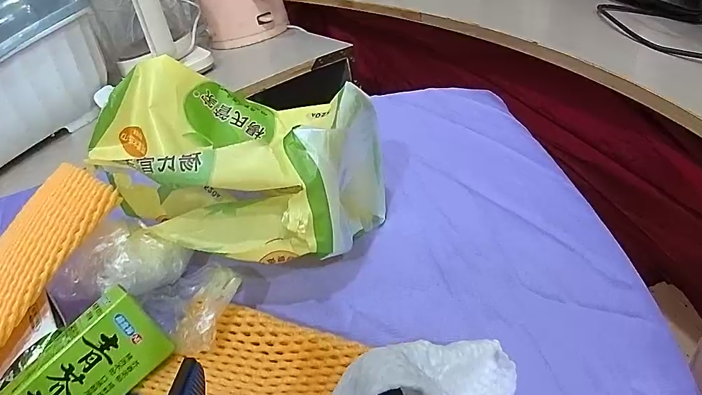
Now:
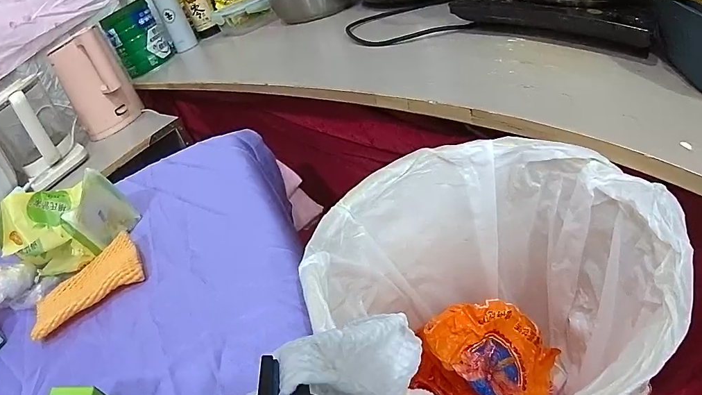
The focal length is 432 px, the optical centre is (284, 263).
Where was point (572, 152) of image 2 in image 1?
out of view
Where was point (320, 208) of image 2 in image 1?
hidden
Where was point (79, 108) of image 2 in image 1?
[207, 3]
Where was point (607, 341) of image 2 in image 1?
out of view
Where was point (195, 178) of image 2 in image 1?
[465, 146]
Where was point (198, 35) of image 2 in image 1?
out of view
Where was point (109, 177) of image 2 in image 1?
[251, 99]
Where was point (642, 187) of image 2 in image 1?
out of view
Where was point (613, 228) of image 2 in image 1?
out of view
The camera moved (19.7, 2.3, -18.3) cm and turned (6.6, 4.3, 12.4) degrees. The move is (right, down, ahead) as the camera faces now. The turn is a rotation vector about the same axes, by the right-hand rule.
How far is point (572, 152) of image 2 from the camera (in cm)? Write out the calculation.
Match in image 1: out of view, so can't triangulate
Depth: about 26.7 cm
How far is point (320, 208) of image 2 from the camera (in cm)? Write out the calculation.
Match in image 1: hidden, so can't triangulate
Depth: about 66.4 cm
